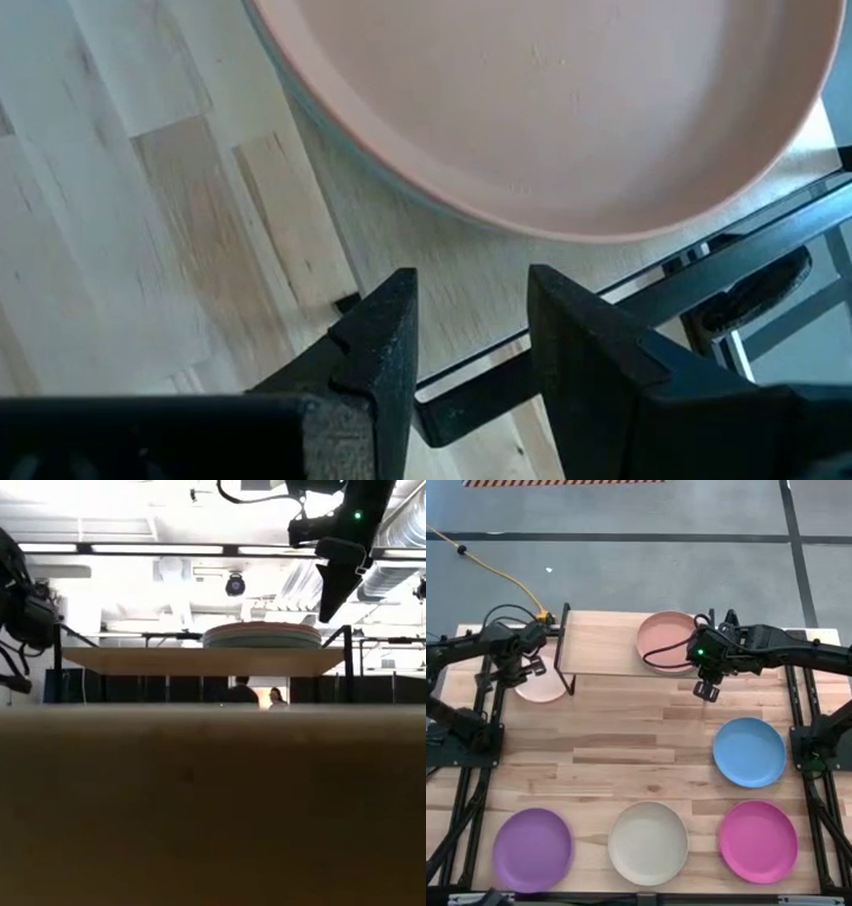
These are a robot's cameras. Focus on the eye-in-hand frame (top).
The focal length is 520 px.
Q: The peach plate at x=546, y=41, left or right of the fingertips, and how much?
[a] 2.4 cm left
[b] 2.4 cm right
A: b
Q: Tell me whether the peach plate at x=546, y=41 is above or below the gripper axis in the wrist view, and how far.
[a] 4.6 cm down
[b] 4.6 cm up
A: b
